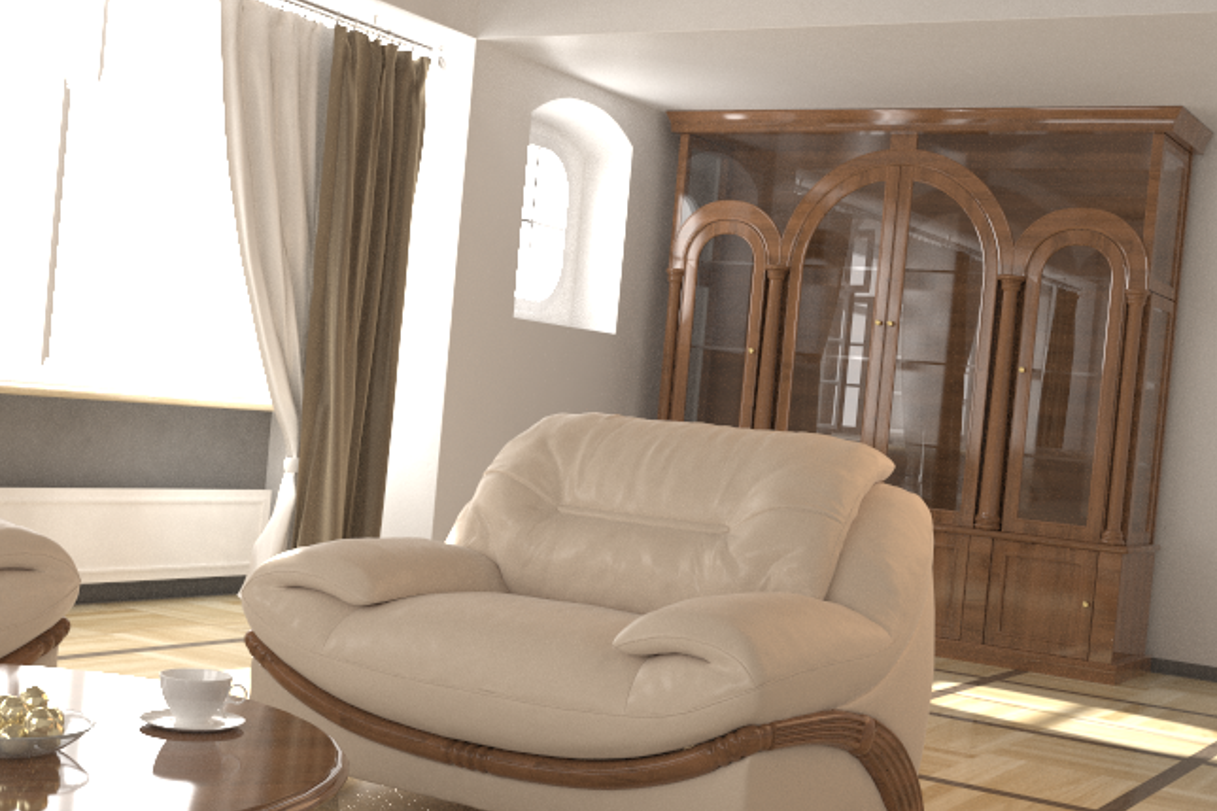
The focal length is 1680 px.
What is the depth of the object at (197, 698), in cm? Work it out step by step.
Edges: (160, 684), (233, 684)
Physical span ≈ 10.7 cm
Span in the image = 233 - 160 = 73 px
Distance = focal length · physical span / span in the image = 1680 · 10.7 / 73 = 246.2 cm
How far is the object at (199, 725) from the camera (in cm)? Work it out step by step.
Edges: (140, 717), (244, 723)
Physical span ≈ 15.5 cm
Span in the image = √((244 - 140)² + (723 - 717)²) = 104 px
Distance = focal length · physical span / span in the image = 1680 · 15.5 / 104 = 250.4 cm
